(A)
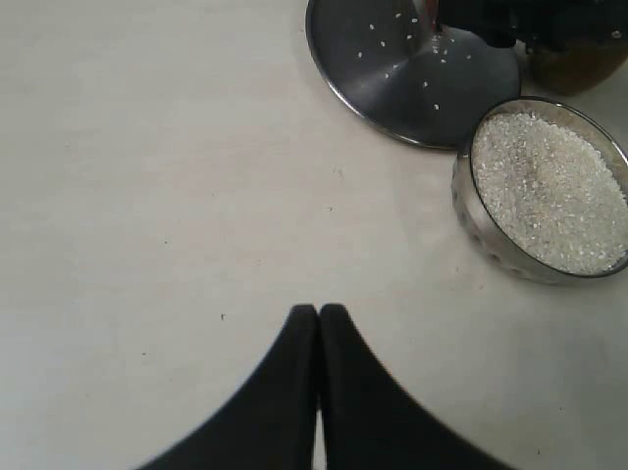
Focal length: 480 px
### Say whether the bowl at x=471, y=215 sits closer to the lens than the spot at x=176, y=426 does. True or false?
False

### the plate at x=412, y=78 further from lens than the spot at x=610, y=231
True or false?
True

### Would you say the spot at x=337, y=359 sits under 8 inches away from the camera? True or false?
True

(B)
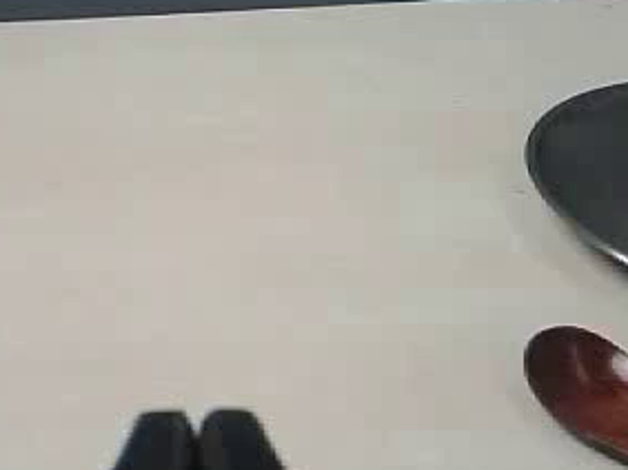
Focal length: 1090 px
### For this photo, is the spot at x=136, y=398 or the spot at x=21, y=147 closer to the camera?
spot at x=136, y=398

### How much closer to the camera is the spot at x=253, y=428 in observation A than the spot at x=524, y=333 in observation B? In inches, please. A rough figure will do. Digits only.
14

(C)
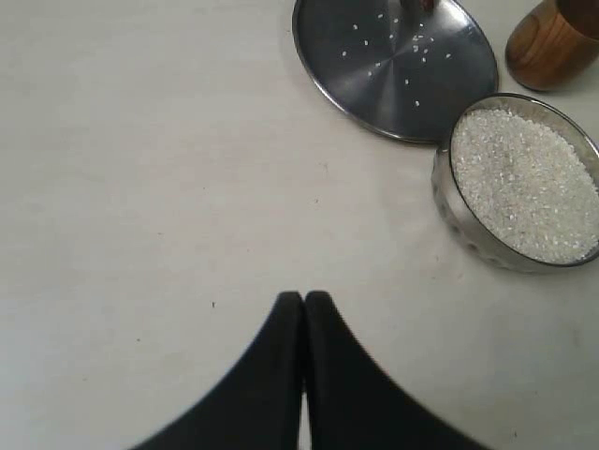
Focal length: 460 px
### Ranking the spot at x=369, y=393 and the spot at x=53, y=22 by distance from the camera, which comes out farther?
spot at x=53, y=22

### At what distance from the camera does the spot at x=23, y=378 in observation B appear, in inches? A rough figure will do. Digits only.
15

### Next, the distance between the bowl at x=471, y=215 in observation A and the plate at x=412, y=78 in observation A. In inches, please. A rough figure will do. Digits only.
6

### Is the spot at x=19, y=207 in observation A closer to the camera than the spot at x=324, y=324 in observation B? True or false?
True

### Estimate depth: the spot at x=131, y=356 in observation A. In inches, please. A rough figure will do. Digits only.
11

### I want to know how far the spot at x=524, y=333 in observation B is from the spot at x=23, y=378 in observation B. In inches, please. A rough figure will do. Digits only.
7

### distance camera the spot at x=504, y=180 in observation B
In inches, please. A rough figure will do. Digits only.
21

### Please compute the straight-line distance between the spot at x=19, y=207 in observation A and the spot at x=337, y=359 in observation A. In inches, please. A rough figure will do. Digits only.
11

